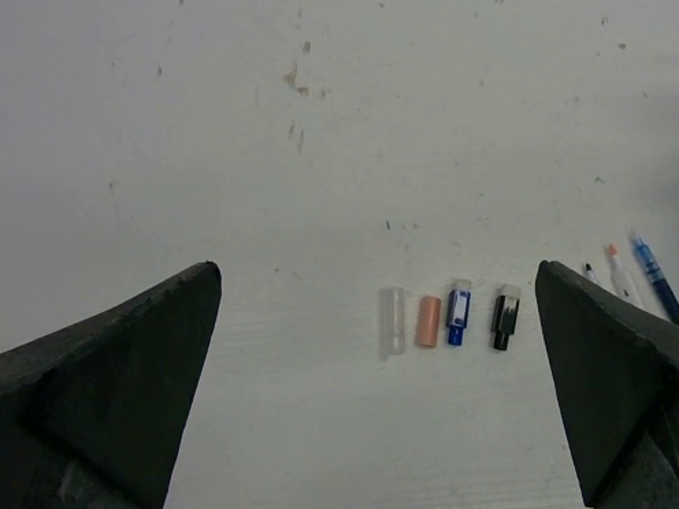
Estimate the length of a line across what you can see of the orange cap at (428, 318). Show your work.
True size ≈ 3.1 cm
Edge pixels: (426, 347), (430, 296)
Apparent size = √((430 - 426)² + (347 - 296)²) = 51 px
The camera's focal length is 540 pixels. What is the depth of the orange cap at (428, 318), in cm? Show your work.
Depth = focal length · true size / apparent size = 540 · 3.1 / 51 = 32.8 cm
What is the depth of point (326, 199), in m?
0.360
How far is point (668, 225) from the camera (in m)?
0.382
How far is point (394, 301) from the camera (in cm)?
34.0
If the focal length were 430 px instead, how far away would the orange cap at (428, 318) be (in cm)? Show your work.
Depth = focal length · true size / apparent size = 430 · 3.1 / 51 = 26.1 cm
